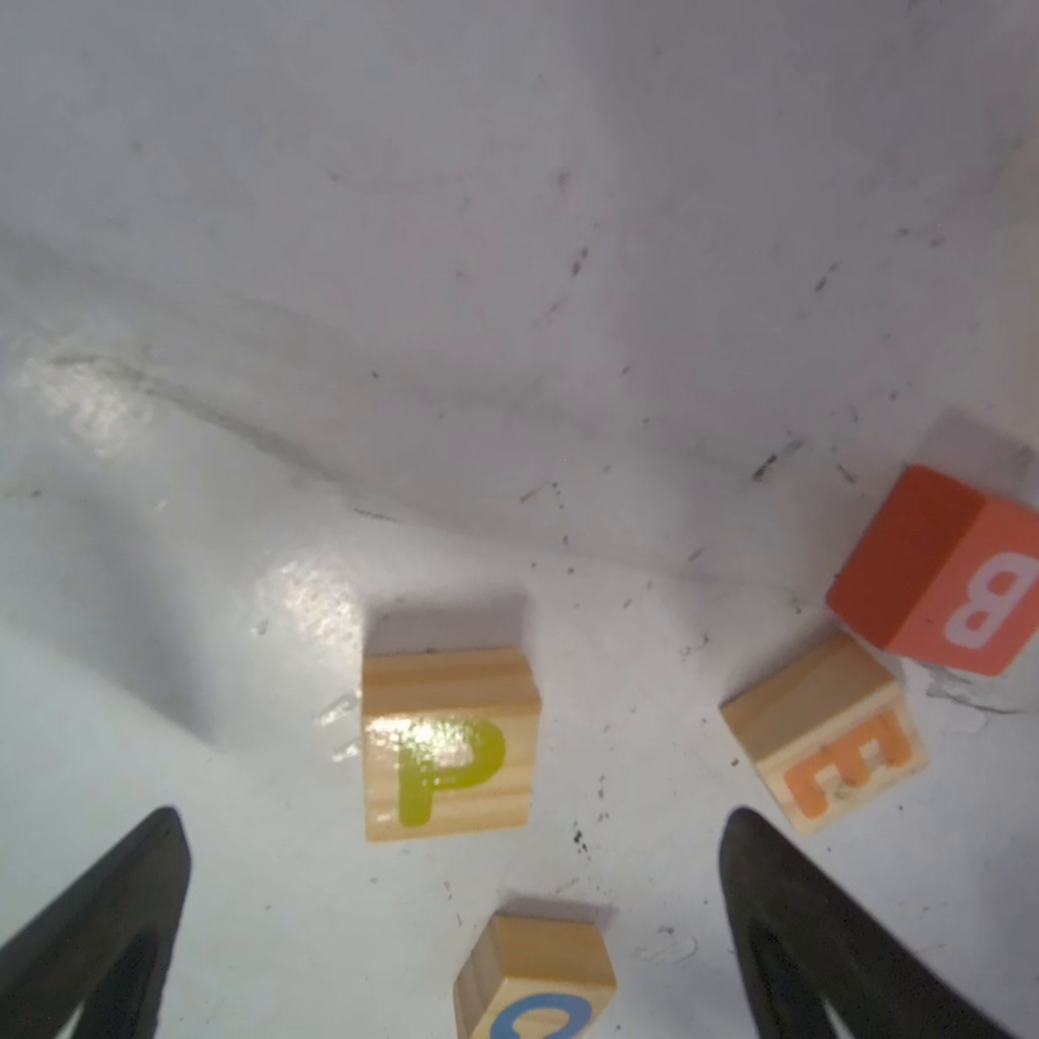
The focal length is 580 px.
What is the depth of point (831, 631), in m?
0.12
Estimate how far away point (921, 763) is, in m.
0.12
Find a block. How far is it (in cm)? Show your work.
Pixel: (963, 568)
Endpoints: (923, 661), (997, 496)
Size in the image = √((997 - 923)² + (661 - 496)²) = 181 px
Real size ≈ 3.0 cm
Depth = focal length · real size / size in the image = 580 · 3.0 / 181 = 9.6 cm
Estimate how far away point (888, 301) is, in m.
0.09
